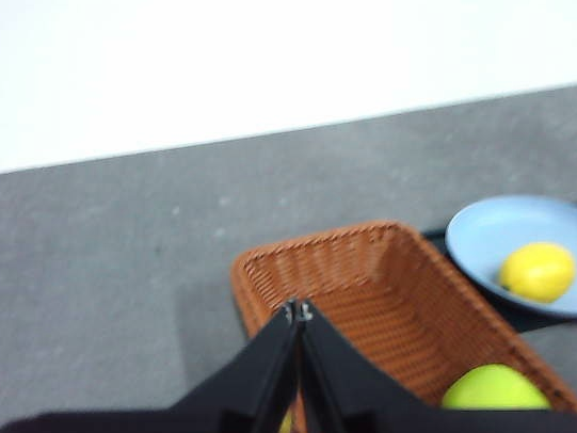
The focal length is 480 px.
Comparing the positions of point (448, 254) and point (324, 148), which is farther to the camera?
point (324, 148)

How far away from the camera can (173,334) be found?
18.26 inches

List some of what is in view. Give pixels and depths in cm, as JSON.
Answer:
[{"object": "lemon", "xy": [537, 270], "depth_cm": 45.9}, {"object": "basket", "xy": [365, 282], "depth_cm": 50.4}]

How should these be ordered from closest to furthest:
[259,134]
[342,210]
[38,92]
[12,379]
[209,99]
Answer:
[12,379] → [342,210] → [38,92] → [209,99] → [259,134]

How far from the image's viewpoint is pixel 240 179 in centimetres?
70.3

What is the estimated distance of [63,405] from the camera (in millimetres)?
404

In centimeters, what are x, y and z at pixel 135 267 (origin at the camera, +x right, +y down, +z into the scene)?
(-17.1, 5.7, 54.8)

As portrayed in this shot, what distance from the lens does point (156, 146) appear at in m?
0.784

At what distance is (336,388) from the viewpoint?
0.084m

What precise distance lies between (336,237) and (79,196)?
0.391 metres

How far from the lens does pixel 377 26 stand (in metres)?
0.779

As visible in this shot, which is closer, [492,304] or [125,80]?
[492,304]

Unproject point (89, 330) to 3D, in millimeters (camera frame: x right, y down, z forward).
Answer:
(-192, 110, 473)

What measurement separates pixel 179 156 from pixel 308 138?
0.211 m

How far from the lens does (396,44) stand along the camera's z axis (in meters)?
0.806

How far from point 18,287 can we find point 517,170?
2.151 ft

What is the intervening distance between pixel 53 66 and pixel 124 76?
0.091 m

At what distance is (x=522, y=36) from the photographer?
0.865 meters
